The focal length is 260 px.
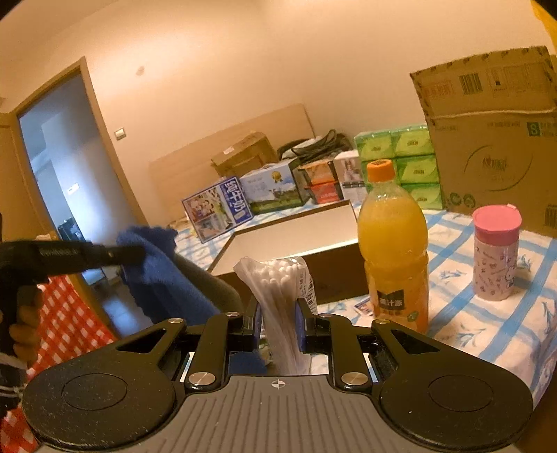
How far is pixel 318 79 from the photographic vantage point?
1645mm

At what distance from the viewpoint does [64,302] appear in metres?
0.616

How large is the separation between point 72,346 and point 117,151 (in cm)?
159.1

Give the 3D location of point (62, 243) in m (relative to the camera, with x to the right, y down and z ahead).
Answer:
(-0.162, 0.003, 0.146)

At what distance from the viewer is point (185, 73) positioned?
5.394 feet

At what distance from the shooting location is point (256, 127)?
1915mm

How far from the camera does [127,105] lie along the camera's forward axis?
155.9 centimetres

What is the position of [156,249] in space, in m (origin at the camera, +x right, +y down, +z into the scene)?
(-0.118, 0.009, 0.232)

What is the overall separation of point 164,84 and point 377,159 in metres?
1.753

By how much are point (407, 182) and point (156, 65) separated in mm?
1988

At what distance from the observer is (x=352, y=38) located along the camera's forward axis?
3.736ft

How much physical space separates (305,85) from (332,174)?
1.273 m

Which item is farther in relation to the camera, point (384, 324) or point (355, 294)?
point (355, 294)

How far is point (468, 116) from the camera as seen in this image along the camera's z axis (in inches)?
16.61

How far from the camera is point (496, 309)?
0.985ft

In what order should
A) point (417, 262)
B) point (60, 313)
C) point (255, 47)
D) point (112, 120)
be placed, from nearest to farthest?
point (417, 262) < point (60, 313) < point (112, 120) < point (255, 47)

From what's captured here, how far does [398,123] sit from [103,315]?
2657mm

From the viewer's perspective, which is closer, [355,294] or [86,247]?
[86,247]

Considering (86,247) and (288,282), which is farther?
(86,247)

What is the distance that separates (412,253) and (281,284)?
0.188 meters

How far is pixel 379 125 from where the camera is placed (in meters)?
1.396

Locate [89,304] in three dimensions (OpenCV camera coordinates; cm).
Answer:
(-117.2, 39.6, 126.4)

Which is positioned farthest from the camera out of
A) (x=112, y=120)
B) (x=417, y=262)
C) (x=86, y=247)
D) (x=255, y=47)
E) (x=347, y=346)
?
(x=255, y=47)
